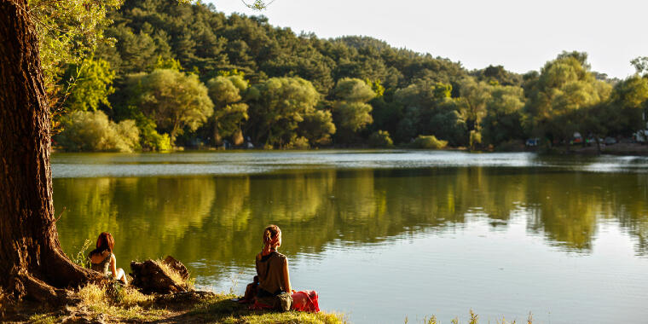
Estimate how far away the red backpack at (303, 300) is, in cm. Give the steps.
Opposite edges: (292, 301), (318, 301)
Actual span: about 30.5 cm
Apparent span = 318 - 292 = 26 px
Focal length: about 630 px
Distance from the camera = focal length * actual span / apparent span = 630 * 30.5 / 26 = 739.0 cm
